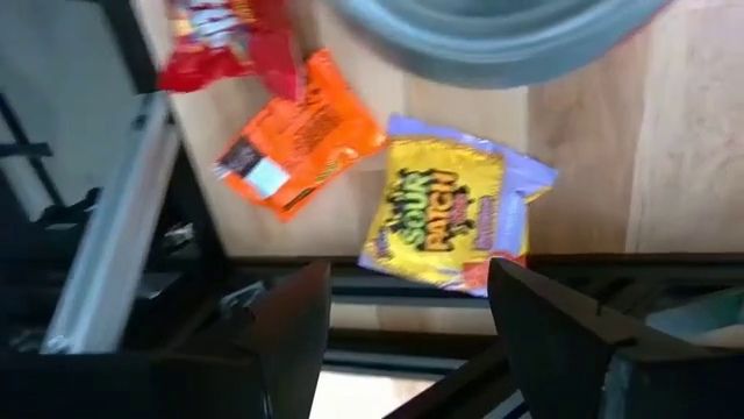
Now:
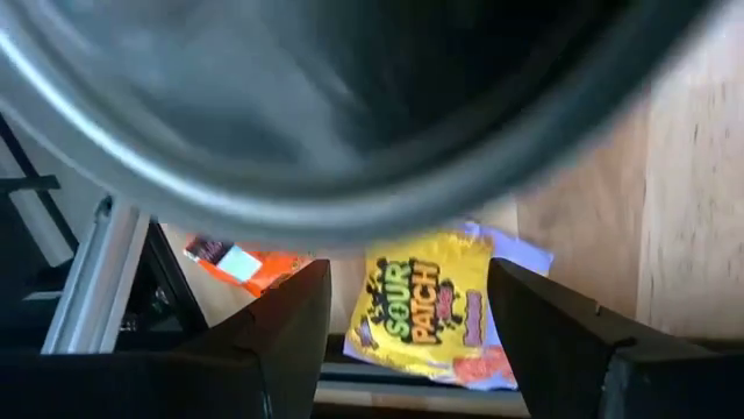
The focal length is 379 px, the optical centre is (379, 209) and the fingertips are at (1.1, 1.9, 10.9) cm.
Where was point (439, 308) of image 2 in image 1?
[453, 214]
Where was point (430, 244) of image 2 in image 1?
[448, 157]
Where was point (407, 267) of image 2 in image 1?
[426, 176]
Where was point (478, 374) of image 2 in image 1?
[485, 280]
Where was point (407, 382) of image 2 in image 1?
[415, 294]
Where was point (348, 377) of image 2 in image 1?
[359, 291]
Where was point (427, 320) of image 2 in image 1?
[441, 227]
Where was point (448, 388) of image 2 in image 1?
[453, 299]
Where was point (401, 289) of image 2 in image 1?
[419, 197]
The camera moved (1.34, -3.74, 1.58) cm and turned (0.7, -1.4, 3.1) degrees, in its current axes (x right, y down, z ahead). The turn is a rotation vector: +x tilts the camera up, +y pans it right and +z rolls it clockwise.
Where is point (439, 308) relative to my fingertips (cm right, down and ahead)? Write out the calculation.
Same point in image 1: (453, 214)
Lens distortion: small
With the camera's turn undone = (453, 214) rotated by (-0.7, 1.4, -3.1) degrees = (463, 214)
Parallax in y = 214 − 308 = -94 px
Pixels from centre = 214 − 209 = 5 px
Depth = (focal length × move down − pixels from centre × move ahead) / parallax = (379 × (-3.74) − 5 × 1.58) / (-94) = (-1417.46 − 7.9) / (-94) = -1425.36 / (-94) = 15.2 cm
Right of the camera = (x − centre x) × depth / focal length = (439 − 379) × 15.2 / 379 = 2.4 cm
Down from the camera = (y − centre y) × depth / focal length = (308 − 209) × 15.2 / 379 = 4.0 cm
Offset = (right, down, depth) − fingertips = (2.4, 4.0, 15.2) − (1.1, 1.9, 10.9) = (1.3, 2.1, 4.3) cm
Would closing now pinch that exact spot? no
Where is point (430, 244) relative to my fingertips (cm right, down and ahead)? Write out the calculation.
Same point in image 1: (448, 157)
Lens distortion: small
With the camera's turn undone = (448, 157) rotated by (-0.7, 1.4, -3.1) degrees = (455, 158)
Parallax in y = 158 − 244 = -86 px
Pixels from centre = 158 − 209 = -51 px
Depth = (focal length × move down − pixels from centre × move ahead) / parallax = (379 × (-3.74) − (-51) × 1.58) / (-86) = (-1417.46 − (-80.58)) / (-86) = -1336.88 / (-86) = 15.5 cm
Right of the camera = (x − centre x) × depth / focal length = (430 − 379) × 15.5 / 379 = 2.1 cm
Down from the camera = (y − centre y) × depth / focal length = (244 − 209) × 15.5 / 379 = 1.4 cm
Offset = (right, down, depth) − fingertips = (2.1, 1.4, 15.5) − (1.1, 1.9, 10.9) = (1.0, -0.5, 4.6) cm
Would closing now pinch that exact spot? no
